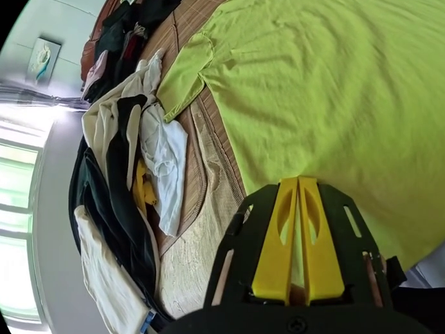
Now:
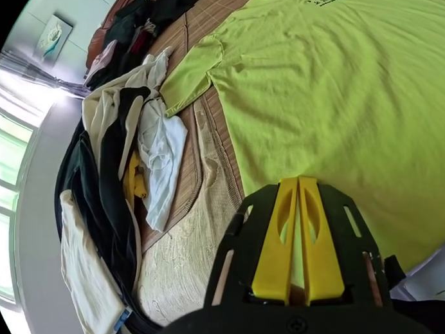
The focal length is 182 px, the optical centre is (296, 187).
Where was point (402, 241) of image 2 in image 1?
[404, 239]
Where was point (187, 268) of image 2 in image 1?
[201, 270]
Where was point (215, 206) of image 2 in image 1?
[221, 209]
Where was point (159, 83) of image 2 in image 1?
[155, 87]
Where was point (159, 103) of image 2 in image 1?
[157, 109]
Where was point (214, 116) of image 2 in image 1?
[211, 117]
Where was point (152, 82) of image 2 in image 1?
[148, 87]
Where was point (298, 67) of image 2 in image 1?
[290, 58]
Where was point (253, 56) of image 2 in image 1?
[243, 50]
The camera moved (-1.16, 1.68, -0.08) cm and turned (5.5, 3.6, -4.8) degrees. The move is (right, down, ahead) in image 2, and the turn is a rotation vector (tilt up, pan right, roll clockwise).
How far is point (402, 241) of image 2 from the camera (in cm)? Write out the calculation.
Same point in image 1: (404, 239)
Lens distortion: too large to triangulate
Estimated depth ≈ 12.9 cm
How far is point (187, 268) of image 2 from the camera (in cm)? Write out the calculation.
Same point in image 1: (201, 270)
Lens distortion: too large to triangulate
Estimated depth ≈ 18.1 cm
